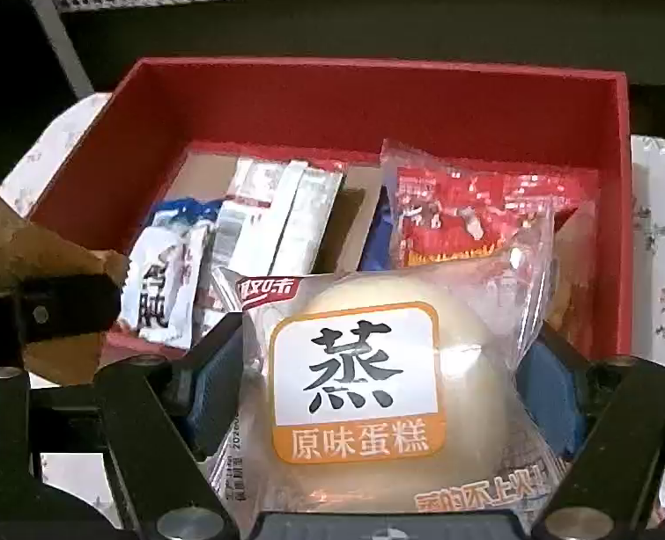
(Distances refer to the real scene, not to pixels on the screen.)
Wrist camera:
distance from point (616, 272) to point (215, 389):
18.2 centimeters
camera-to-point (296, 71) distance:
34.7 centimeters
distance between point (527, 473) and point (388, 528):
6.2 centimeters
depth at point (215, 389):
11.0 centimeters
range to point (133, 169):
37.8 centimeters
camera range to point (320, 7):
55.7 centimeters
distance camera to point (388, 528):
6.0 centimeters
distance point (296, 71) to point (133, 169):
11.5 centimeters
